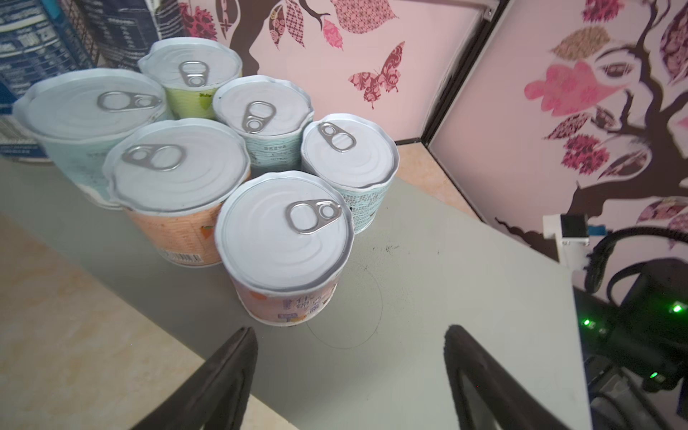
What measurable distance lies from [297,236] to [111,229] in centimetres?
14.7

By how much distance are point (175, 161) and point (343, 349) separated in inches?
5.96

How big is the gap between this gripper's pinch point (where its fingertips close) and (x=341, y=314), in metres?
0.080

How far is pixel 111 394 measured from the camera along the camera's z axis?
37.0 centimetres

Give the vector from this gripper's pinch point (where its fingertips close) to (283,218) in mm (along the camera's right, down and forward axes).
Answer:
(-35, -44, 42)

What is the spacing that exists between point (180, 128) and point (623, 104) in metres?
0.746

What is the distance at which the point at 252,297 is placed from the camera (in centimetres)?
12.3

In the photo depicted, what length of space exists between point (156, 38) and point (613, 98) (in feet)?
2.504

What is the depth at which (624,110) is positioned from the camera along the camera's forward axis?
47.7 centimetres

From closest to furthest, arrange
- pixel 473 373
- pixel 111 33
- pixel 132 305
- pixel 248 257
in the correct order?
1. pixel 473 373
2. pixel 248 257
3. pixel 132 305
4. pixel 111 33

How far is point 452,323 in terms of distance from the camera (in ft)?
0.599

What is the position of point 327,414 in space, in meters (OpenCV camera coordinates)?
(-0.012, 0.113, 0.138)

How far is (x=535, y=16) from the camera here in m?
0.582

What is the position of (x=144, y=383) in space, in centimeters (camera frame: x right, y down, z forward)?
(-32.6, 26.9, 38.5)

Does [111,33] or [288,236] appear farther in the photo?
[111,33]

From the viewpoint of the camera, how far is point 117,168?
13.1 cm

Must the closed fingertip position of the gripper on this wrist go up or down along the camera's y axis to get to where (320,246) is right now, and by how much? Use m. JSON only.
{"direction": "up", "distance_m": 0.029}

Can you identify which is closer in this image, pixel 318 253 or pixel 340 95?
pixel 318 253

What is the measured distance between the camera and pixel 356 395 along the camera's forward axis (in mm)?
146

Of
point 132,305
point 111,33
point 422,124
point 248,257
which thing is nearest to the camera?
point 248,257

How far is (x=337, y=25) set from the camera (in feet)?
1.800

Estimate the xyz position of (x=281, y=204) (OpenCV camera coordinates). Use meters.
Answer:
(-0.039, 0.000, 0.141)

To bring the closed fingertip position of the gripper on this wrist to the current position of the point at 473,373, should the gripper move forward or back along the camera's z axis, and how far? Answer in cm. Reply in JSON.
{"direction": "back", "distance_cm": 1.8}

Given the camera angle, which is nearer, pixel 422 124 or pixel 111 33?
pixel 111 33

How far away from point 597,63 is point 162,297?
79.8 cm

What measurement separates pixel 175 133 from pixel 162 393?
437 millimetres

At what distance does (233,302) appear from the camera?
16.1cm
